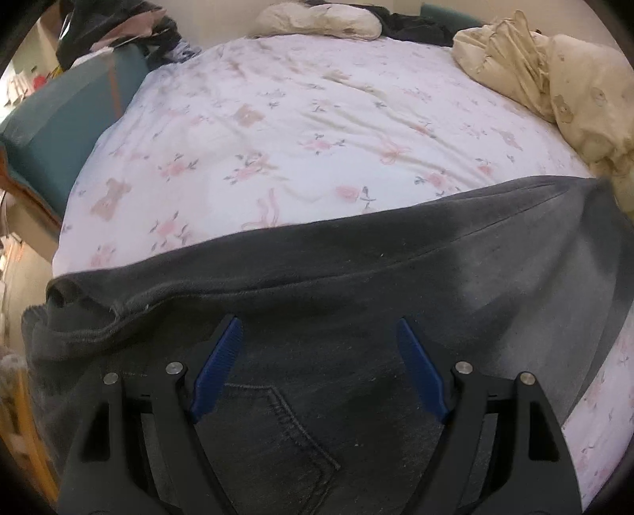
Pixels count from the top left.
**Range to the point at (396, 431)?**
0.11 m

**Range to the point at (264, 268)?**
0.16 m

**Range to the point at (397, 380)?**
0.13 m

**Range to the point at (249, 384)?**
0.13 m

**Range to the point at (186, 202)?**
0.21 m

**Range to the point at (336, 235)?**
0.18 m

**At what distance from the camera does the point at (179, 227) appear?**
0.20 m

